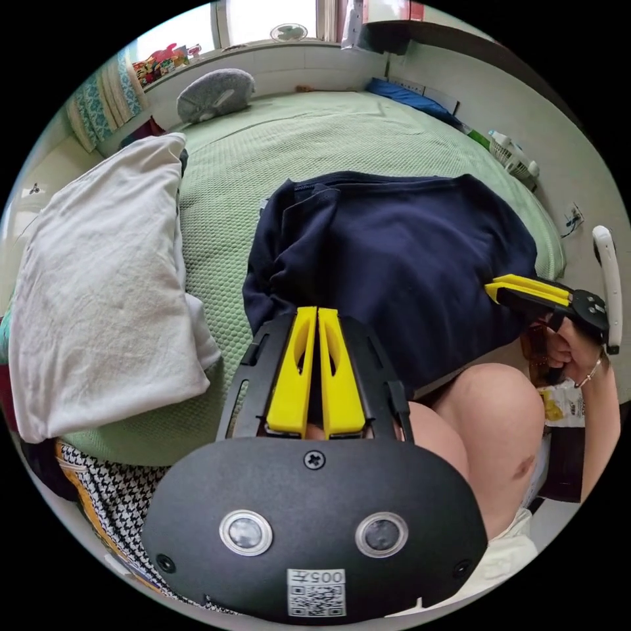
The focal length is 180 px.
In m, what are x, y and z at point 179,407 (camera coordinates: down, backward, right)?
(0.109, -0.176, -0.172)

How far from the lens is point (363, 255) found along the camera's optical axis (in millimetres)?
202

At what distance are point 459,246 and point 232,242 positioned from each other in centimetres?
31.3

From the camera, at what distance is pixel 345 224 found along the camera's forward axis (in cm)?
21.7

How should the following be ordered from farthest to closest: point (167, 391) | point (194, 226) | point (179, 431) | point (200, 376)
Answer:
point (194, 226), point (179, 431), point (200, 376), point (167, 391)

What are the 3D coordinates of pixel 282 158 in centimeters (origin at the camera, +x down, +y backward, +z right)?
(-32.0, -27.7, -7.1)

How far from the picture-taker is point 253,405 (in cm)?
6.6

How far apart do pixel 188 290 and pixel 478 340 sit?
40.0 centimetres

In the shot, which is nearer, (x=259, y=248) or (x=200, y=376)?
(x=200, y=376)

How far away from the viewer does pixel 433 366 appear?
0.191 meters

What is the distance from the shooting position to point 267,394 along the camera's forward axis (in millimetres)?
71

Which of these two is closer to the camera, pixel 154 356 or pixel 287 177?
pixel 154 356

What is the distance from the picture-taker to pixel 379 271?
0.190m

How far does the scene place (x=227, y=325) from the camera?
0.640 feet

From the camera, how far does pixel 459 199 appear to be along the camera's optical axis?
0.220 m

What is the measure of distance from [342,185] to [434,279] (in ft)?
0.565

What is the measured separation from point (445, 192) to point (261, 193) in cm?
30.6

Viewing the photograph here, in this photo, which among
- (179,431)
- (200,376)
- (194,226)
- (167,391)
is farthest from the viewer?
(194,226)

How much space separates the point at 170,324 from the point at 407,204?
31.7 cm

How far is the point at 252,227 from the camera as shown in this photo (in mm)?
229

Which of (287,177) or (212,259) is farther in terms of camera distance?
(287,177)

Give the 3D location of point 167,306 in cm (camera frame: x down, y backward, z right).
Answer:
(-1.1, -12.2, -12.5)

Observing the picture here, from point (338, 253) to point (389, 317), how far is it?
0.307 feet
